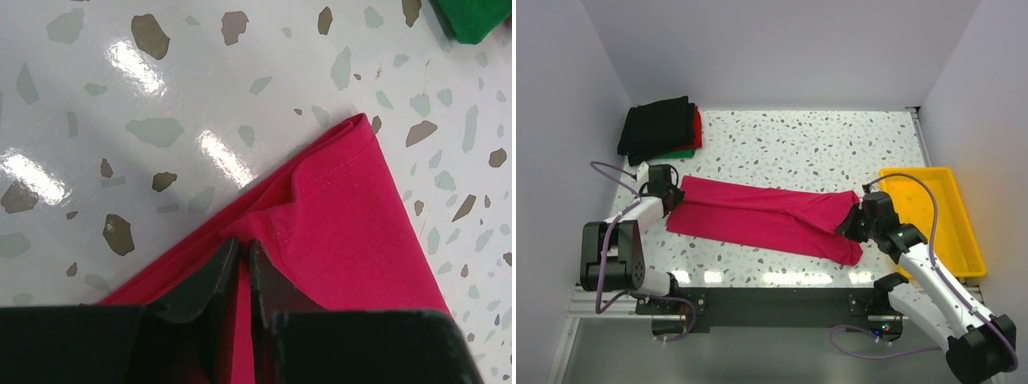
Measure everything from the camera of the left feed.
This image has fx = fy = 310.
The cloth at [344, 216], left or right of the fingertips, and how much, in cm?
Right 6 cm.
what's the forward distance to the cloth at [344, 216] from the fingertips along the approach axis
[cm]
3 cm.
